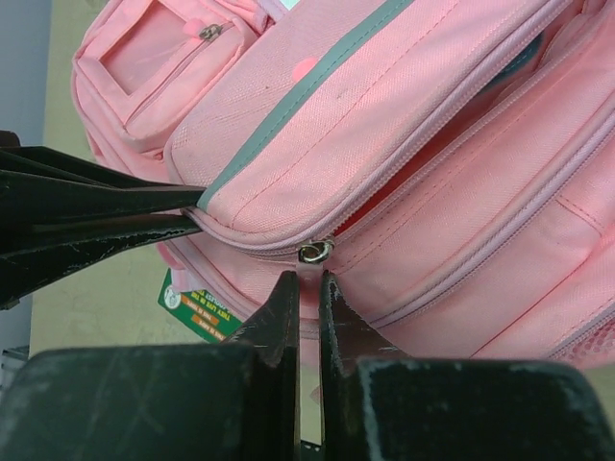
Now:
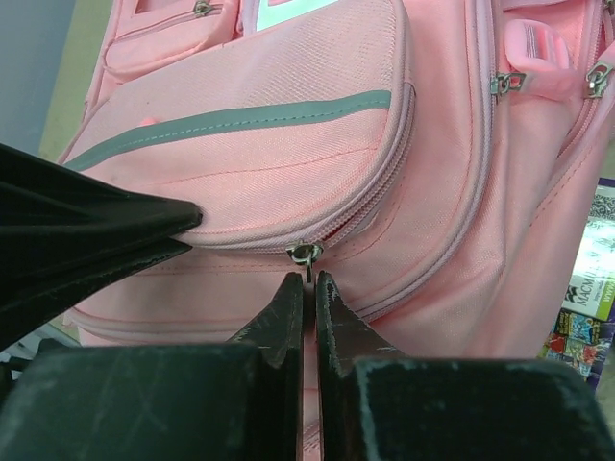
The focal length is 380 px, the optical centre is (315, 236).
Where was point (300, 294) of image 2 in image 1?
on the gripper
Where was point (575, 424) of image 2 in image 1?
on the gripper
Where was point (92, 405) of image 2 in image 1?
on the gripper
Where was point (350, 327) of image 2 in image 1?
on the gripper
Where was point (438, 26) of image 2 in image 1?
out of view
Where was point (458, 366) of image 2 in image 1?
on the gripper
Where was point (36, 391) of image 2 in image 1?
on the gripper
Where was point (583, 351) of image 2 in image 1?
out of view
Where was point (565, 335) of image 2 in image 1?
out of view
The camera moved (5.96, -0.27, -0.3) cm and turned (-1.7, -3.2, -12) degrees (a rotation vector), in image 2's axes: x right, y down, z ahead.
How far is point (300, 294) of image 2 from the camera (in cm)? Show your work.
Same point in image 1: it moves with the camera, so can't triangulate
Depth ≈ 11.7 cm
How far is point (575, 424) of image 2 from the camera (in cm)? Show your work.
Same point in image 1: it moves with the camera, so can't triangulate
Depth ≈ 3.0 cm
